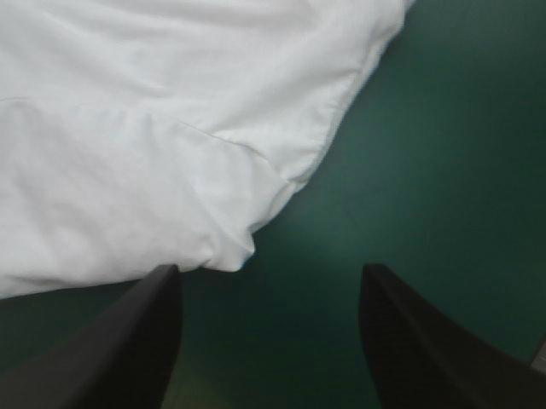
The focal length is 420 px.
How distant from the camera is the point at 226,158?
0.746ft

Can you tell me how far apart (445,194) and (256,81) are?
12.1cm

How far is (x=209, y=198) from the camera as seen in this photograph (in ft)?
0.74

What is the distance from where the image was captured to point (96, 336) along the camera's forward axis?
79mm

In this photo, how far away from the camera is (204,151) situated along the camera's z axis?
0.747ft

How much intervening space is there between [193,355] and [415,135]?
0.17 metres

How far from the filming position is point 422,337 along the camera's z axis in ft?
0.26

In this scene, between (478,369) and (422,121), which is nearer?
(478,369)

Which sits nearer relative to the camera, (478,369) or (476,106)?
(478,369)

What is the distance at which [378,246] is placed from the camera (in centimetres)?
22.9

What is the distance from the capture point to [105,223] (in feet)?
0.72

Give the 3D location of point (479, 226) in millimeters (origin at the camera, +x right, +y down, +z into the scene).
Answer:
(113, 23, 230)

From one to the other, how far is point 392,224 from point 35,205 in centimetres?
18.9

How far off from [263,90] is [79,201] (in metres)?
0.11

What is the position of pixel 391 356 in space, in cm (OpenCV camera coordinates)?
(2.7, 3.9, 9.5)

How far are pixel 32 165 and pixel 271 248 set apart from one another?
13.4cm

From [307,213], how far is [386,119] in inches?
2.71

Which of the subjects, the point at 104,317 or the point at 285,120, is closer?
the point at 104,317

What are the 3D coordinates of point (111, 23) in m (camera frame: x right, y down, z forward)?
(-0.088, -0.090, 0.238)

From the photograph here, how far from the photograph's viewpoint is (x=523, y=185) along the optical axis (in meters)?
0.23

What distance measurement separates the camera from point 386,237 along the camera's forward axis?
0.753 ft
